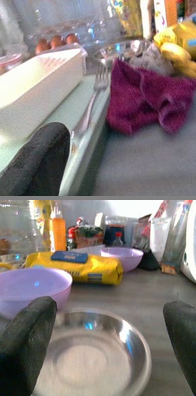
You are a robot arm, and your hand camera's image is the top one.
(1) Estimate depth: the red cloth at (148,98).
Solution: 26.5 centimetres.
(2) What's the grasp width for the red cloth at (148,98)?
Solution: 10.4 centimetres.
